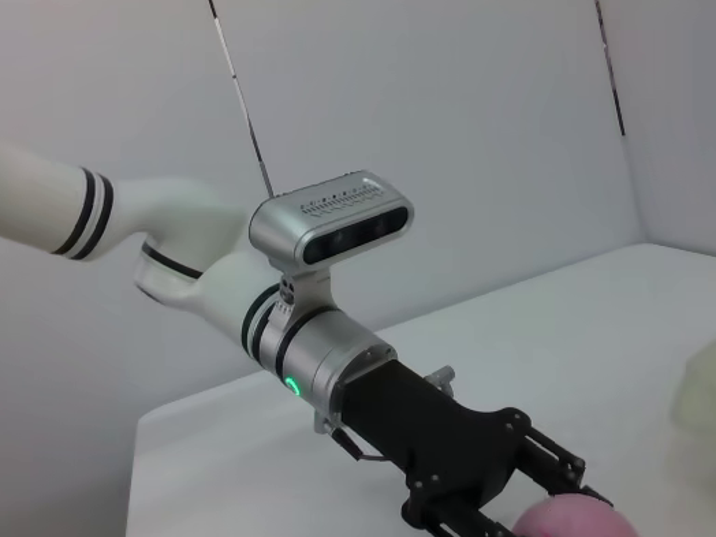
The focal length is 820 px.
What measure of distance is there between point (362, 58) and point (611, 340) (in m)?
0.397

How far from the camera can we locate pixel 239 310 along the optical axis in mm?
532

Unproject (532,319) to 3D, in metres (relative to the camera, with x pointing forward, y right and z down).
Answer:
(0.820, 0.174, 0.051)

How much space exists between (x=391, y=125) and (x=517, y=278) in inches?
9.18

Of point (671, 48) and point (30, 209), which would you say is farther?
point (671, 48)

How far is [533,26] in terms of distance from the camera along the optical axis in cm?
89.9

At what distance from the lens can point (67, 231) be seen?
0.545 meters

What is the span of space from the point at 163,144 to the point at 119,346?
21.7 centimetres

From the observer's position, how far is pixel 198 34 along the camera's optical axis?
33.50 inches

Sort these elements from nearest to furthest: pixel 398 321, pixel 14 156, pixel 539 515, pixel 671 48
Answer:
pixel 539 515
pixel 14 156
pixel 671 48
pixel 398 321

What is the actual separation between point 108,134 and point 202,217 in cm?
32.8

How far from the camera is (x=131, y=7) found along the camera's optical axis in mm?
836

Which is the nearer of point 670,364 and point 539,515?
point 539,515

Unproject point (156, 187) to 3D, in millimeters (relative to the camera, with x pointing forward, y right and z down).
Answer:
(575, -138, -55)

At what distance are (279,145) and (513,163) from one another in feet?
0.863

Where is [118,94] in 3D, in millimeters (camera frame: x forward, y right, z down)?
(849, -241, -175)

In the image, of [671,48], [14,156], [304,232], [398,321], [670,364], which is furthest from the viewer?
[398,321]

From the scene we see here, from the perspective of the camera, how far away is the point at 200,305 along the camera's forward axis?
56.5cm

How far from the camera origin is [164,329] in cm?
89.2

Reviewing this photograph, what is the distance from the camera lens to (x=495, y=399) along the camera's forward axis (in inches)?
25.72

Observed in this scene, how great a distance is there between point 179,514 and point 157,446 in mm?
163

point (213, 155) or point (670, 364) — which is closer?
point (670, 364)

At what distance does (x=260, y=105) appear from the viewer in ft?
2.873
